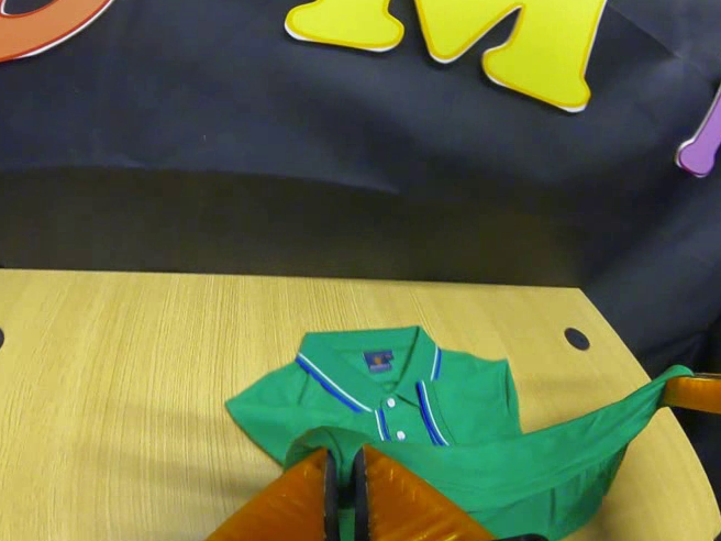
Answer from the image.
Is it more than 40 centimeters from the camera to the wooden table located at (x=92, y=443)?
no
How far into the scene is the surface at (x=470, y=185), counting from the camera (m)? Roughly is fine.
0.38 meters
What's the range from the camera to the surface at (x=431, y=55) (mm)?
265 millimeters
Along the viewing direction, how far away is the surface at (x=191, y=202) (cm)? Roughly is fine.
33 centimeters
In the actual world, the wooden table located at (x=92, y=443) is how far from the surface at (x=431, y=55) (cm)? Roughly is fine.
53 centimeters
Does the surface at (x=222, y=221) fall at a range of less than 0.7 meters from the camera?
yes
